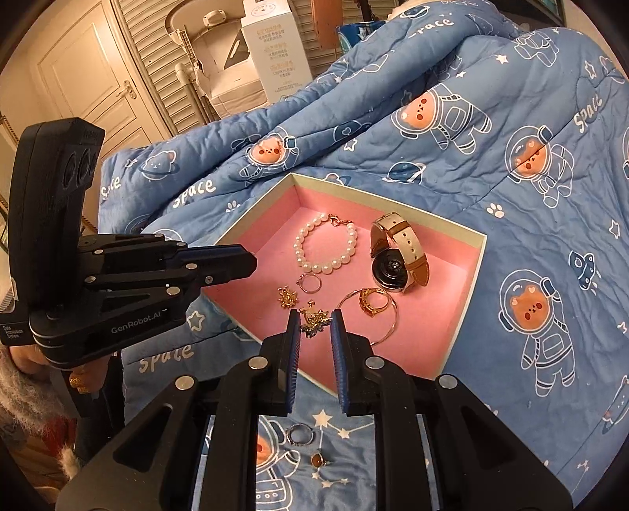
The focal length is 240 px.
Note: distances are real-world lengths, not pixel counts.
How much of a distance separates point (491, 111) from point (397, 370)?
263 millimetres

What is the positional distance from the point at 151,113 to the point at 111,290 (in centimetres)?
213.1

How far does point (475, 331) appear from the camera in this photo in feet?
0.504

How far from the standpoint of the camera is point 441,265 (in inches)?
7.74

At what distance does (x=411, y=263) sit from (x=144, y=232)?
334mm

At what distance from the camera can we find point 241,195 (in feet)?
1.014

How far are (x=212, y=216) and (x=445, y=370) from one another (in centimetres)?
30.2

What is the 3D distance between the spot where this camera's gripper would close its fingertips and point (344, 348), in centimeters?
4.1

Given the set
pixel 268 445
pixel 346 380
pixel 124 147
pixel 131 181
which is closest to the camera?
pixel 346 380

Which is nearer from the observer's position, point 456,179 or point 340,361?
point 340,361

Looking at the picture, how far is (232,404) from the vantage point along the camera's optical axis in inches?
2.33

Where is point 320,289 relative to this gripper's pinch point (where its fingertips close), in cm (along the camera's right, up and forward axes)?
(0.5, 0.5, 8.2)

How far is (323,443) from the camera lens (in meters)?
0.132

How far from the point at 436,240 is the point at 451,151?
0.123 metres

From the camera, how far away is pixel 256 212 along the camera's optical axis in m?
0.228

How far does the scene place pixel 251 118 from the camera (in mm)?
300

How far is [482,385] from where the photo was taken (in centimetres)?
12.6

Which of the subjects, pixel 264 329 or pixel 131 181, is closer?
pixel 264 329

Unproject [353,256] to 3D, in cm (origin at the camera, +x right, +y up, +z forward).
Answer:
(3.7, -0.3, 22.4)

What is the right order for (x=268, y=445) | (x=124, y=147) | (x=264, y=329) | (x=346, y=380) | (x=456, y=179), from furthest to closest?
1. (x=124, y=147)
2. (x=456, y=179)
3. (x=264, y=329)
4. (x=268, y=445)
5. (x=346, y=380)

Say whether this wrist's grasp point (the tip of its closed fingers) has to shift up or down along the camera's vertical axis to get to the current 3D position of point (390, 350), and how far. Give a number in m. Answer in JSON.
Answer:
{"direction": "down", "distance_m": 0.036}

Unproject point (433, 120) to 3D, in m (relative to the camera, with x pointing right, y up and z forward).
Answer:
(0.129, 0.145, 0.209)

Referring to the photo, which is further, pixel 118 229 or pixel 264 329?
pixel 118 229

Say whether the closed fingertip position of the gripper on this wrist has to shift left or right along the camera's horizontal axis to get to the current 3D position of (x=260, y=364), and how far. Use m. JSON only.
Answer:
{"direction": "left", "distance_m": 0.020}

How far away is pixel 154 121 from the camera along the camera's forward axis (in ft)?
4.764

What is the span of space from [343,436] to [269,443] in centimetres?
5.5

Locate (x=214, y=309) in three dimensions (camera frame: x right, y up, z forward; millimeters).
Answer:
(-97, -55, 219)
